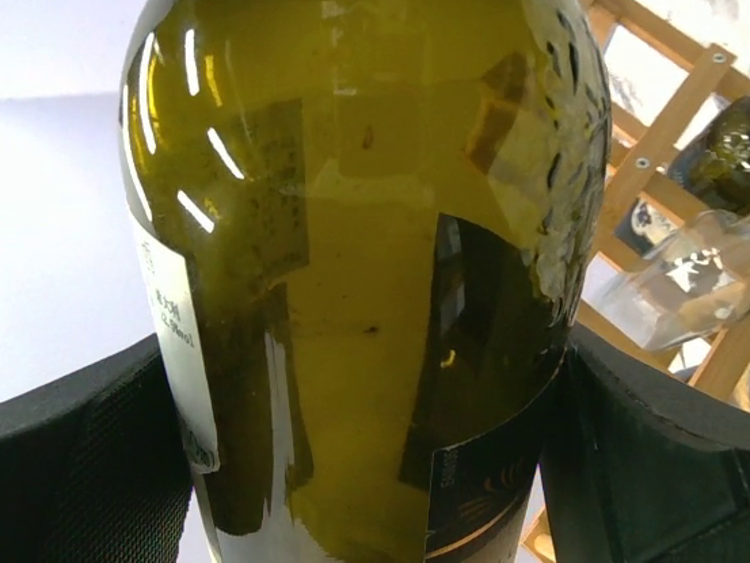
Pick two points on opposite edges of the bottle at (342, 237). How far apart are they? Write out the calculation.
True size ~ 6.1 cm
Edges: (137, 237), (590, 237)
Apparent size = 590 - 137 = 453 px
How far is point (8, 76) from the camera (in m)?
0.77
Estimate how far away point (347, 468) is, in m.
0.08
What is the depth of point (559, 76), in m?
0.07
